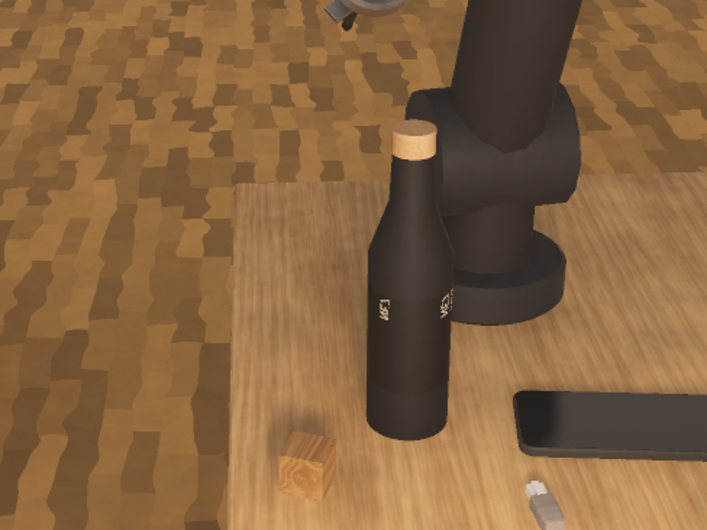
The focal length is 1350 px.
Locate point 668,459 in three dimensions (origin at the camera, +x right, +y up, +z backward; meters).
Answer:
(0.220, -0.136, -0.967)

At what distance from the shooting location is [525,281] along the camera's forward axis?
113.0 centimetres

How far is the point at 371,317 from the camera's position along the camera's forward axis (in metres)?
0.959

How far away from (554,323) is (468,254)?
3.60 inches

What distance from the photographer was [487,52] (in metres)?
1.016

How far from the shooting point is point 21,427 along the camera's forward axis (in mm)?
2226

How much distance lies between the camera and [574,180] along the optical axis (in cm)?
110.9

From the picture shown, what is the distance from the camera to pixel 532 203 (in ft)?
3.690

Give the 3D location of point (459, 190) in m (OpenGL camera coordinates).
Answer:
(0.085, 0.060, -1.085)

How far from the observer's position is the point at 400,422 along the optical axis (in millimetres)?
980

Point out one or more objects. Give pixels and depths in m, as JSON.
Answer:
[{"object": "plug", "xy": [545, 509], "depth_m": 0.900}, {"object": "phone", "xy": [628, 426], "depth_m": 0.992}, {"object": "cube", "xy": [307, 465], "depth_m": 0.912}]

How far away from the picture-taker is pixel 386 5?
138.7 centimetres
